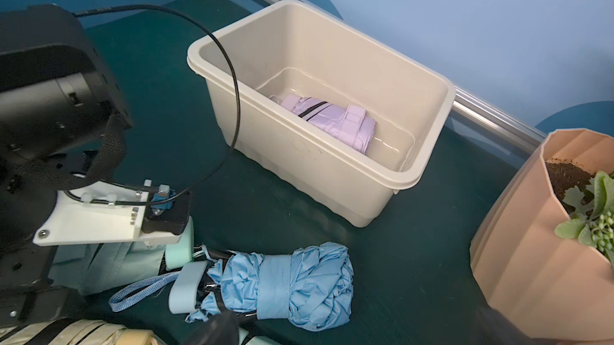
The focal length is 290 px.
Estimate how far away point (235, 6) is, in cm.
67.7
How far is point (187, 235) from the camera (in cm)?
32.5
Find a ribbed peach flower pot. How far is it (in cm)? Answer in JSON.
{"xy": [565, 264], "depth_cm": 26.6}
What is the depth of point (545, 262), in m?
0.28
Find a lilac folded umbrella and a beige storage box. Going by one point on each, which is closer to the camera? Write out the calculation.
Lilac folded umbrella: at (330, 117), depth ≈ 46.4 cm
Beige storage box: at (317, 174), depth ≈ 35.6 cm
Depths: 35.6 < 46.4
Closer to the camera: beige storage box
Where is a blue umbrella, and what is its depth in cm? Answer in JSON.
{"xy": [292, 286], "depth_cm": 29.3}
